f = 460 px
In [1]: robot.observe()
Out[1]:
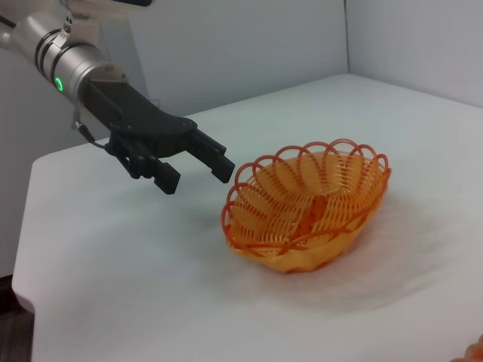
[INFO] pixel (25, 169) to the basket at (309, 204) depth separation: 70.8 centimetres
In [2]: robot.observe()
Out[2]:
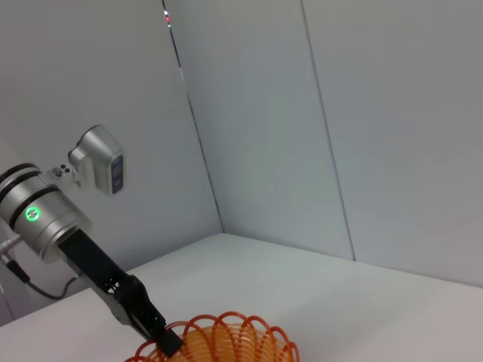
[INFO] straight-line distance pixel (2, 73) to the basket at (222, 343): 62.5 centimetres
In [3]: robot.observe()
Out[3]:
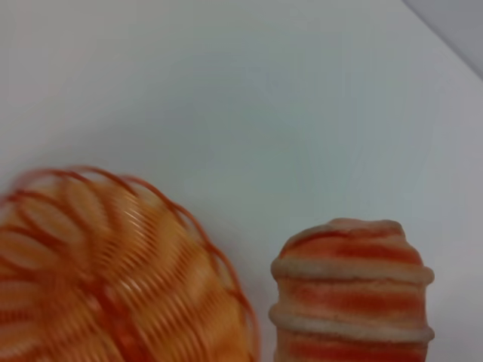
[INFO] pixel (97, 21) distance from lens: 38.5 centimetres
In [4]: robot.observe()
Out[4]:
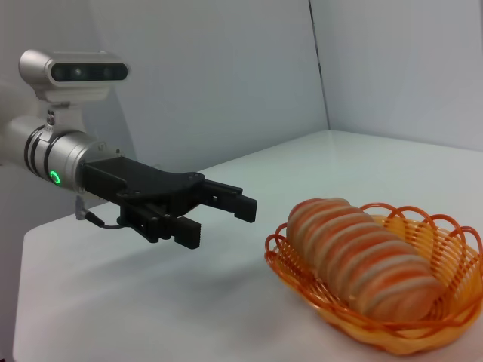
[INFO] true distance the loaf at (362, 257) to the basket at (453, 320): 7.0 centimetres
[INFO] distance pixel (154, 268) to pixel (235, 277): 11.8 centimetres
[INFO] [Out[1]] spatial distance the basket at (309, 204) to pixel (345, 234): 11.3 centimetres
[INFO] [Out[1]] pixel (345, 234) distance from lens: 34.7 centimetres
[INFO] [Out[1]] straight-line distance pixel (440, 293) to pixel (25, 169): 109.2 centimetres
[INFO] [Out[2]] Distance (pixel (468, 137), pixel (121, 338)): 49.9 centimetres
